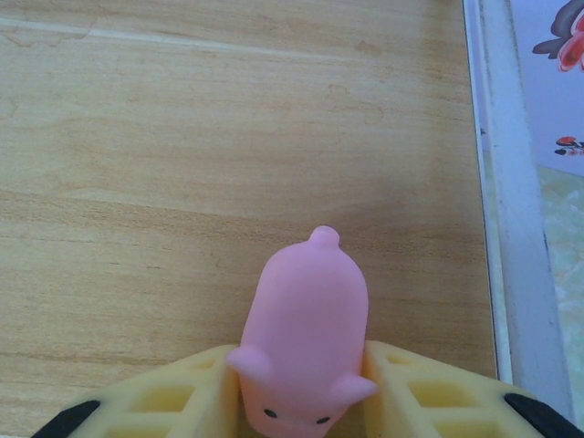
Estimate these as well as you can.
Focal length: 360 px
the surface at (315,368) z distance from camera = 7.5 cm
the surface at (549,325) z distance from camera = 8.0 cm
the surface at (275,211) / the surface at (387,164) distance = 4.2 cm
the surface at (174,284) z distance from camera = 10.5 cm
